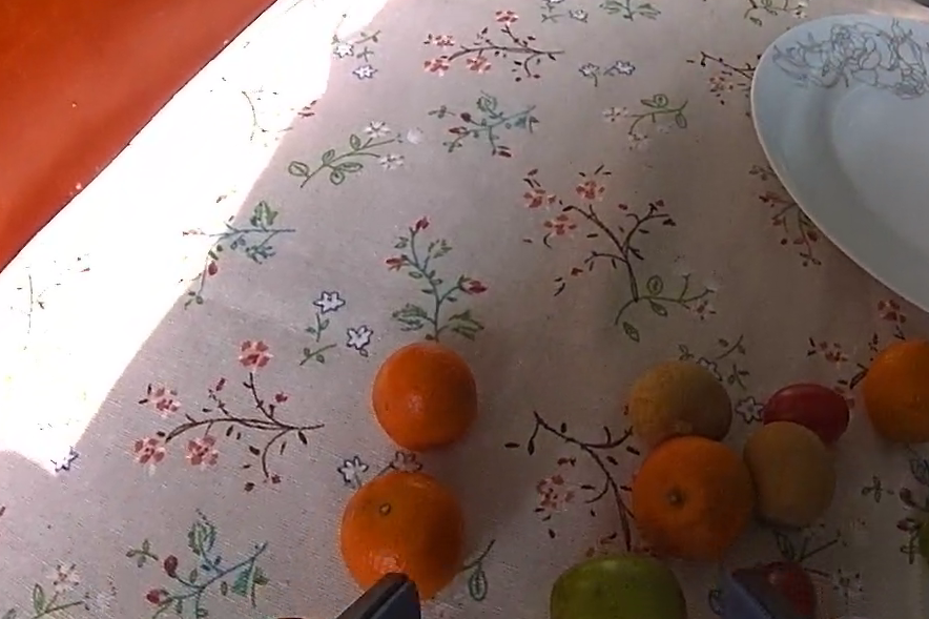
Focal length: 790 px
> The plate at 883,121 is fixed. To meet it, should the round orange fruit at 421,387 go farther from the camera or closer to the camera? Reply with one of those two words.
farther
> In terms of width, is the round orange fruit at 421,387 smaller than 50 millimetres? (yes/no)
yes
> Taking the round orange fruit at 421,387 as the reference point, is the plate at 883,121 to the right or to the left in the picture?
right
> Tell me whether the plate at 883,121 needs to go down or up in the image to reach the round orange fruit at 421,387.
down
